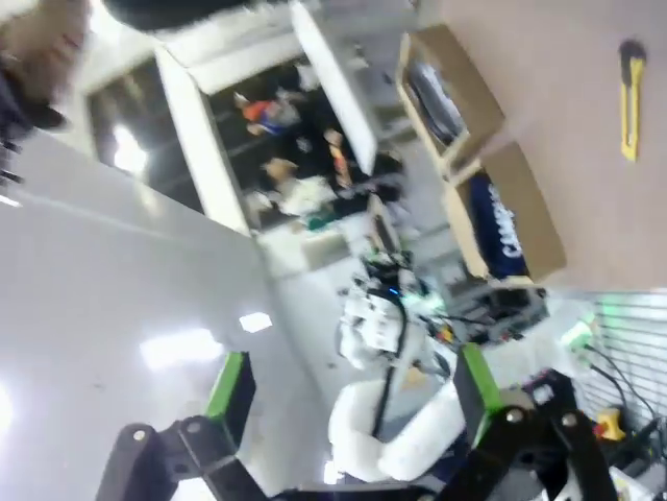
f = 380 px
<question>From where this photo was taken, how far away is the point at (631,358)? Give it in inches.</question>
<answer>24.8</answer>
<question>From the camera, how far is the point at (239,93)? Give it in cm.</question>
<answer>530.3</answer>
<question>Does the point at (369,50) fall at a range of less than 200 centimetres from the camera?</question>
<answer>No.</answer>
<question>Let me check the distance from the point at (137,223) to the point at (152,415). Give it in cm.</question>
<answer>155.8</answer>
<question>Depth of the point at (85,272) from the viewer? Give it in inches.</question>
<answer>74.3</answer>
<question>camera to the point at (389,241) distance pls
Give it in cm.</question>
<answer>232.7</answer>
